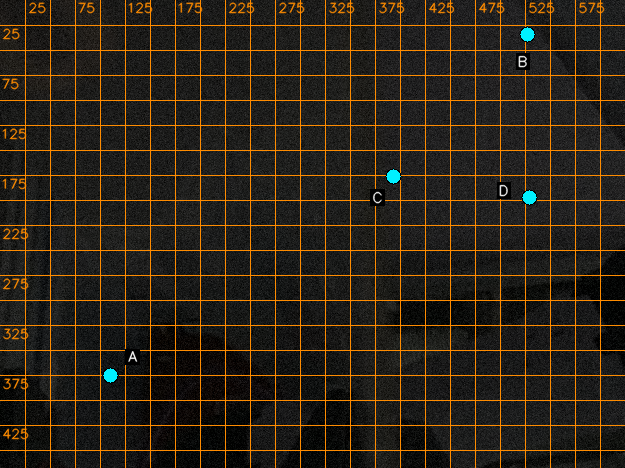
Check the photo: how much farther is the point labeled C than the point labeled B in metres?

0.114 metres.

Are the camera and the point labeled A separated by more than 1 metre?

No.

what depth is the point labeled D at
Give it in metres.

0.781 metres.

